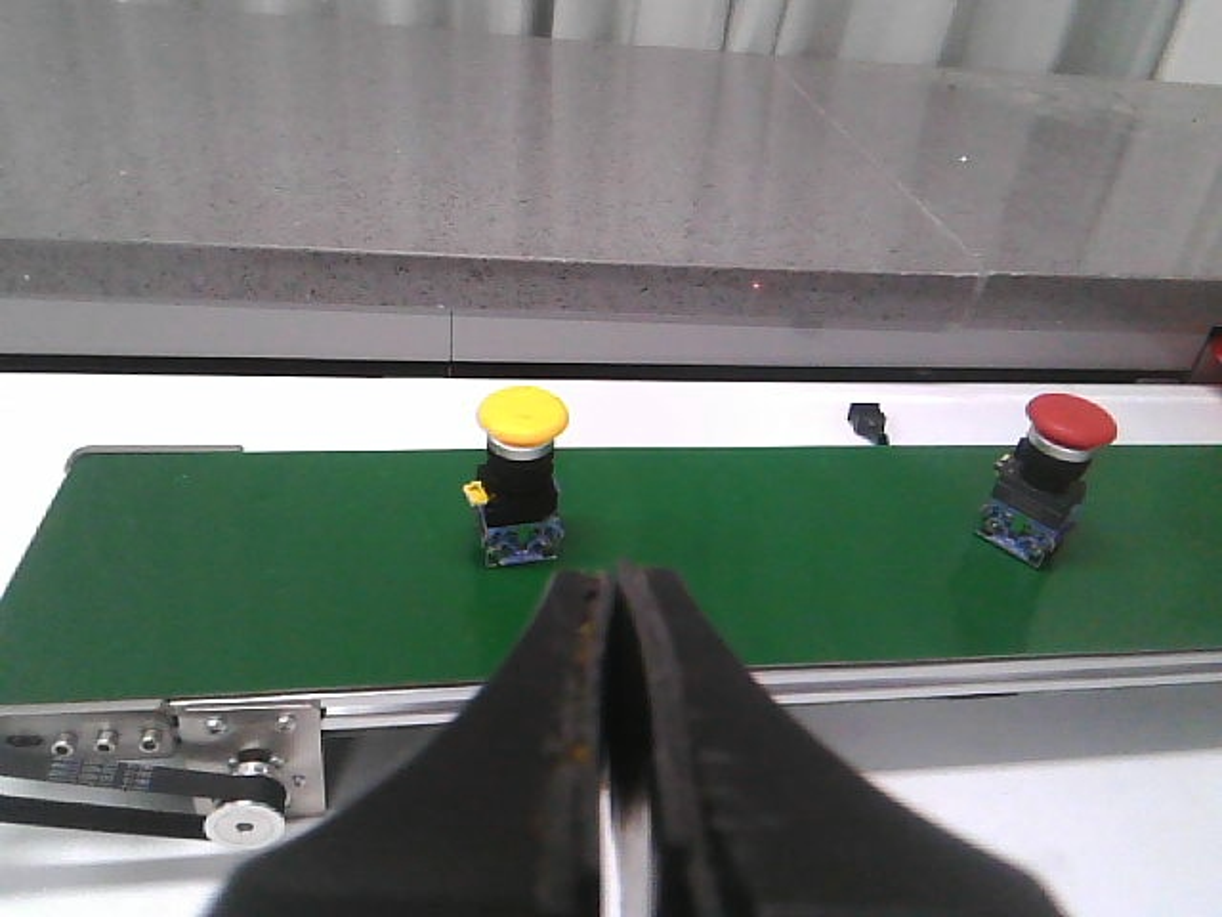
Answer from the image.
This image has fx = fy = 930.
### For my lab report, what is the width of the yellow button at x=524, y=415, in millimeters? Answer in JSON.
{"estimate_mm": 37}

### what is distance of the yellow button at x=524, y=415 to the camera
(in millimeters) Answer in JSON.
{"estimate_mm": 388}

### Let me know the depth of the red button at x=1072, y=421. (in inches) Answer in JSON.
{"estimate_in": 16.0}

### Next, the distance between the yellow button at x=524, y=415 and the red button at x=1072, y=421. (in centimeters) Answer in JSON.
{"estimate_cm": 23.6}

